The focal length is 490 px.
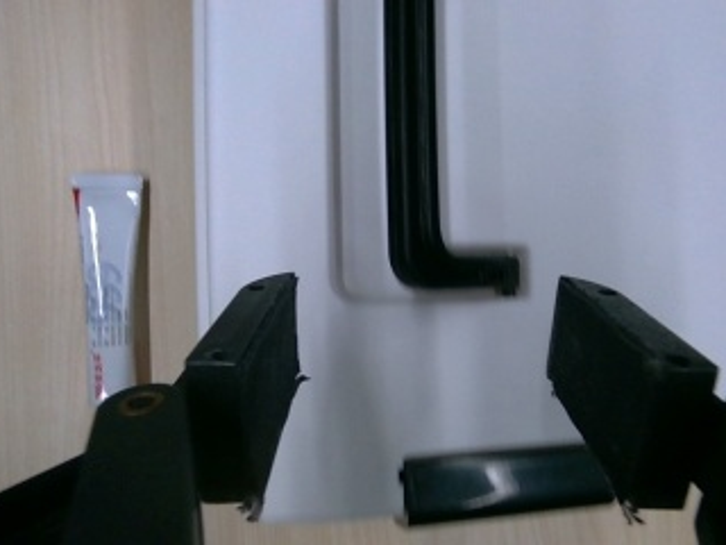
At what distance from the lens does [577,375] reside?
3.47 inches

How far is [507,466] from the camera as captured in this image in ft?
0.47

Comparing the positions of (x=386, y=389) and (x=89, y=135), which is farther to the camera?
(x=89, y=135)

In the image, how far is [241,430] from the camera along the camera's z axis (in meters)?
0.07

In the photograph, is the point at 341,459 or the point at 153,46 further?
the point at 153,46

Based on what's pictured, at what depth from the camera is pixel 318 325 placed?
0.13m

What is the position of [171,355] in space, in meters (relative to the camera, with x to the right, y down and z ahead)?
(-0.104, 0.045, 0.269)

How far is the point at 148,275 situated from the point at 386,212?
0.18 m

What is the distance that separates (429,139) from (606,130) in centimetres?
5.6

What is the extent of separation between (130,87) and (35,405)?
0.575 ft

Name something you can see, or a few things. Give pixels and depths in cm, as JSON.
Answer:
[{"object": "black latch", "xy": [502, 478], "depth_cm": 14.3}, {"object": "handle", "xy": [418, 171], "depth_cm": 13.7}]

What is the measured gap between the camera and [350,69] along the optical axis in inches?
5.56

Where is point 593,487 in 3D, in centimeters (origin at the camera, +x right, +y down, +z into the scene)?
(7.0, 6.5, 14.7)

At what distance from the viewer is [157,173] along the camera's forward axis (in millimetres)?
269

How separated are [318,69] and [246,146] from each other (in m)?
0.03

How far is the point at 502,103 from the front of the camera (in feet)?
0.46

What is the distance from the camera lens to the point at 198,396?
0.07m
